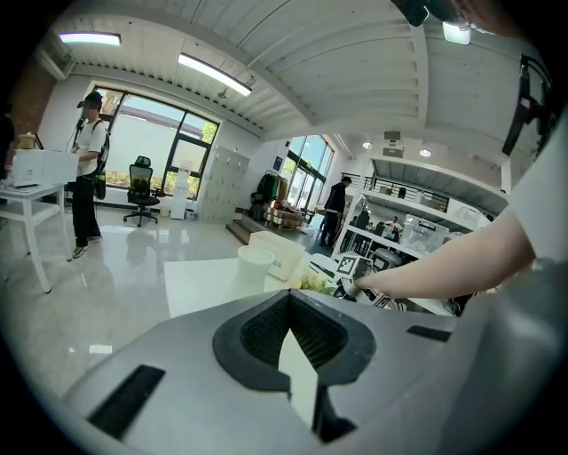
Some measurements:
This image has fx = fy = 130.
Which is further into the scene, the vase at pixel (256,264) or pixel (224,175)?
pixel (224,175)
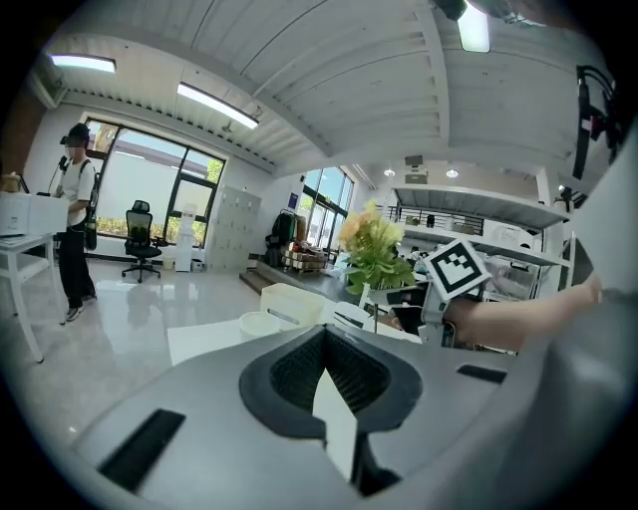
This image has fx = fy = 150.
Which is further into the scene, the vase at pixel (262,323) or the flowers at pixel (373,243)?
flowers
